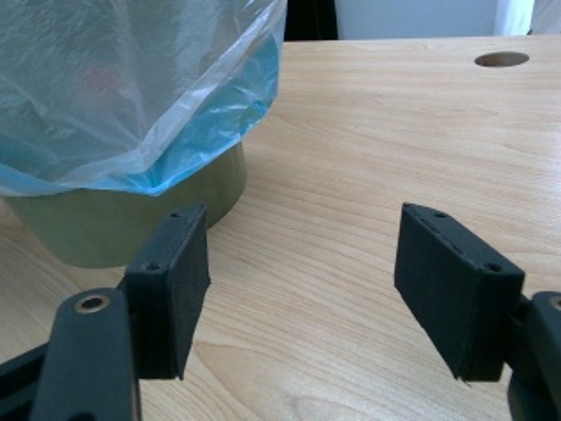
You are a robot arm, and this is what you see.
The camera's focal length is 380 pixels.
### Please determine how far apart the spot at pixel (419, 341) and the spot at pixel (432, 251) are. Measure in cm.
about 9.7 centimetres

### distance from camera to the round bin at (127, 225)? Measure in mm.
about 226 millimetres

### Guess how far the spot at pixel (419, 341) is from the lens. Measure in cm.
about 16.6 centimetres

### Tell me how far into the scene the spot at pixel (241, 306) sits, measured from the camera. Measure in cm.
about 19.9 centimetres

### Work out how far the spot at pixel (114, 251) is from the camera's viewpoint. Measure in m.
about 0.236 metres

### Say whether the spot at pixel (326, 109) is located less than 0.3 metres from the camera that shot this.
nope

